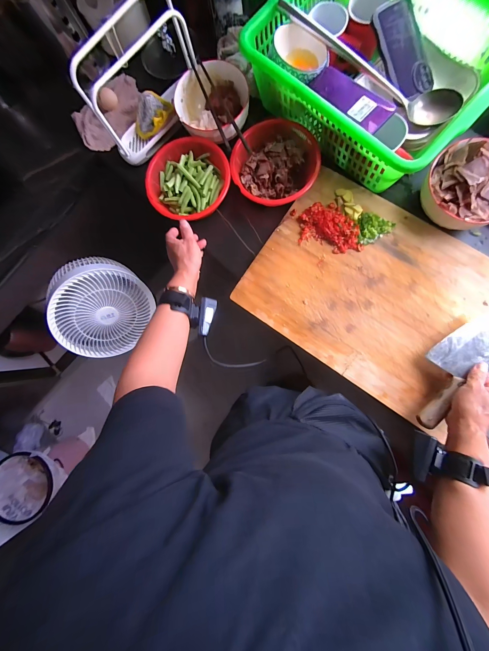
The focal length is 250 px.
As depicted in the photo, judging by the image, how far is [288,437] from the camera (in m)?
0.344

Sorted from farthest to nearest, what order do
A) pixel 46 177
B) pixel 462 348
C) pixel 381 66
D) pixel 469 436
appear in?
pixel 46 177 → pixel 381 66 → pixel 462 348 → pixel 469 436

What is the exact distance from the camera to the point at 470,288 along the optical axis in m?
0.487

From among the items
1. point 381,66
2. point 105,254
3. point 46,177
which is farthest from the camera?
point 105,254

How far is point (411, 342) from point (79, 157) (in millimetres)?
836

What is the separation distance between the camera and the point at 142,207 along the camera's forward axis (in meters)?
0.706

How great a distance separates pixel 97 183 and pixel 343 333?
69.3 cm

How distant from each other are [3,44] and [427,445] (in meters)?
1.219

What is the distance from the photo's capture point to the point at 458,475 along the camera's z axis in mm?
347

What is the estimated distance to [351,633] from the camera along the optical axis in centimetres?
13.3

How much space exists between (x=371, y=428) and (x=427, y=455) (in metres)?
0.095

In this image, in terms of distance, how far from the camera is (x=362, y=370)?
493 mm

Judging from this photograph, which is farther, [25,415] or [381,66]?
[25,415]

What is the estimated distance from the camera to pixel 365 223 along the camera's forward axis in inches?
19.63

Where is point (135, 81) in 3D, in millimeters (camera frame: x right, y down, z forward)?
(-262, -585, 611)

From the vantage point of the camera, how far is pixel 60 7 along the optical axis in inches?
19.90

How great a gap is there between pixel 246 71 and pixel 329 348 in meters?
0.610

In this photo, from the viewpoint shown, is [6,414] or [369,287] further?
[6,414]

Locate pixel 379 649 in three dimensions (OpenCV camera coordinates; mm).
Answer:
(70, 169, 132)

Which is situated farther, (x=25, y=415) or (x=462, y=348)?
(x=25, y=415)

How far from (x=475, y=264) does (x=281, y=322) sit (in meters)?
0.384

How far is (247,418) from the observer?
0.428m

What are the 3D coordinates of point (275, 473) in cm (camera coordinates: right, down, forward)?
(2.5, 11.6, 19.8)
